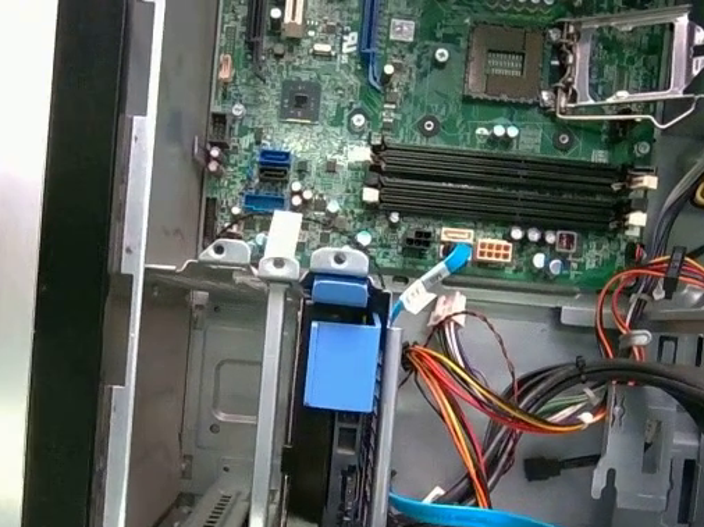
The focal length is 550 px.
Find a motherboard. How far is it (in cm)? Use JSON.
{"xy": [397, 121], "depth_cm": 30.6}
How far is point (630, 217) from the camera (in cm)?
28.7
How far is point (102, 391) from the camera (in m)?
0.15
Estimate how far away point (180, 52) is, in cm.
25.3
